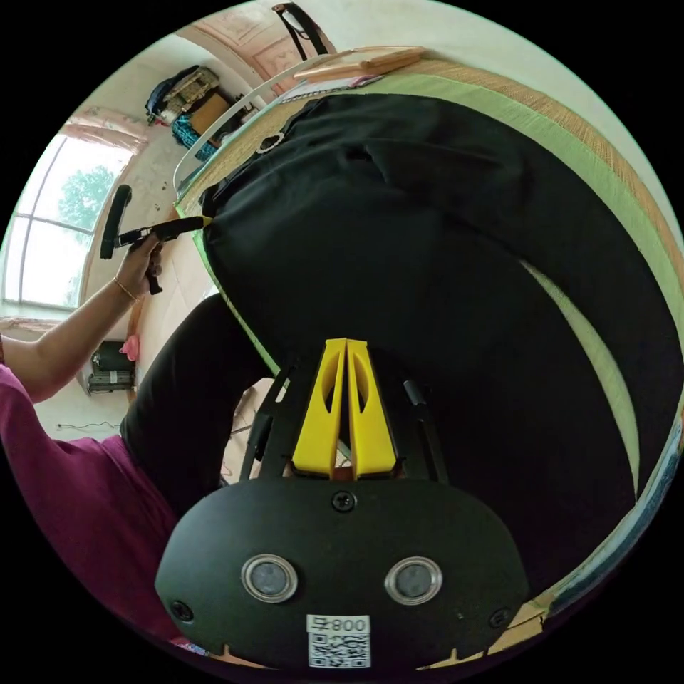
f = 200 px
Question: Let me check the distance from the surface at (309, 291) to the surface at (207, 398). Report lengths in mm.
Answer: The distance is about 252 mm.

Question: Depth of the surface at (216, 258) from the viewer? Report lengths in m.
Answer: It's 0.31 m away.

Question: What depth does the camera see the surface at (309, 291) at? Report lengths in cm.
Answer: About 24 cm.

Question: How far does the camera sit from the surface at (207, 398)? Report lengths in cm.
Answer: I'd estimate 29 cm.

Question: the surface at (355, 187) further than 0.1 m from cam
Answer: yes

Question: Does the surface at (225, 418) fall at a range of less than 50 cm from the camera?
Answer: yes

